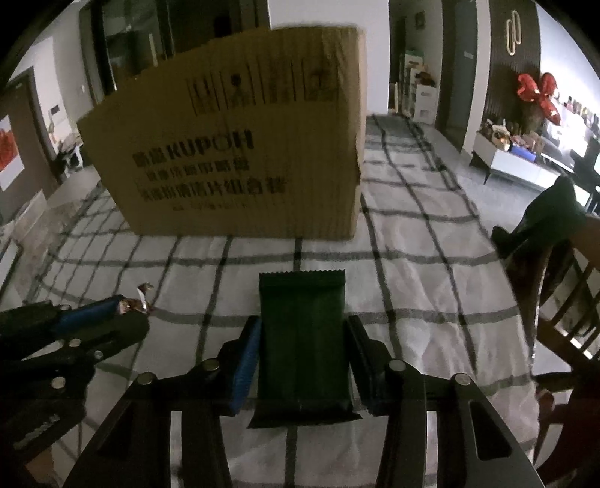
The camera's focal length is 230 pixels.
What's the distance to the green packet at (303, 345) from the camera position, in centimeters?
10.5 centimeters.
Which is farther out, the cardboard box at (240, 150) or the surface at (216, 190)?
The surface at (216, 190).
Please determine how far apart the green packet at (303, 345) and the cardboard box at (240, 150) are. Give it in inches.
4.5 inches.
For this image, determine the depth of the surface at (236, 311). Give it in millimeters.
145 millimeters.
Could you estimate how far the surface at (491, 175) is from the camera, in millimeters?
1469 millimeters.
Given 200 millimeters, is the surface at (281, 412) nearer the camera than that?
Yes.
